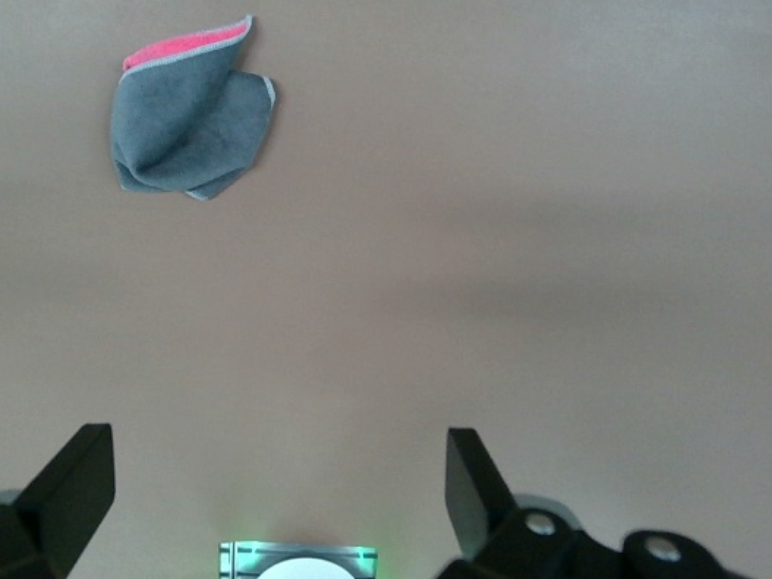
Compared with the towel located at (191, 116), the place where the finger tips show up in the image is lower.
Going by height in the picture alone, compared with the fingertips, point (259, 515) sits lower.
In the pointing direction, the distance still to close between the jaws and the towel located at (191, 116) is 37.6 cm.
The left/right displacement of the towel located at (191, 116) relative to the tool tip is 10.7 cm left.
